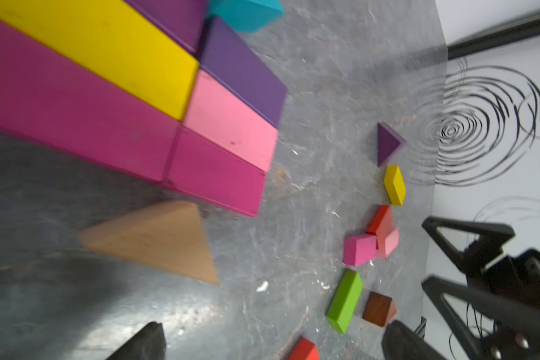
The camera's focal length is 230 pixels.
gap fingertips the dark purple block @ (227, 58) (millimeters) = 127
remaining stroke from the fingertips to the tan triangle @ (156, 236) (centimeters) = 1.2
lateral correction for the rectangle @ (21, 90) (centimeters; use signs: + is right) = -7.8
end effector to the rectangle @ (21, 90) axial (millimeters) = 17
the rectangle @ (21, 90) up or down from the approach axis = up
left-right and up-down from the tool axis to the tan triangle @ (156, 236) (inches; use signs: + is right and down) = [-1.8, -1.4]
